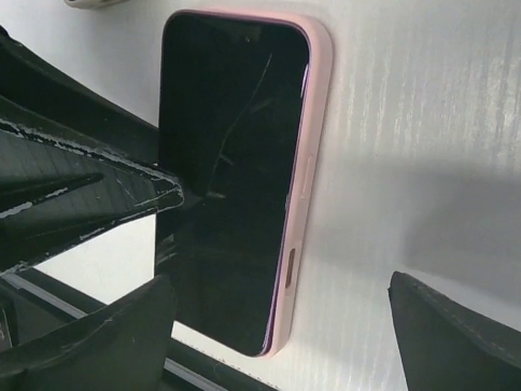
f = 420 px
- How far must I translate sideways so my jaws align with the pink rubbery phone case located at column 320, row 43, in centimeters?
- Right 1.3 centimeters
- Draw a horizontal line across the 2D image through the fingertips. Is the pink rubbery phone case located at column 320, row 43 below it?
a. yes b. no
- b
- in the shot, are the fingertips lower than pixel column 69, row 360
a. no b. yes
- a
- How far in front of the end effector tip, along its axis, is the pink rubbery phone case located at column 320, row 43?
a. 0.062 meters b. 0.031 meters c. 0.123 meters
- a
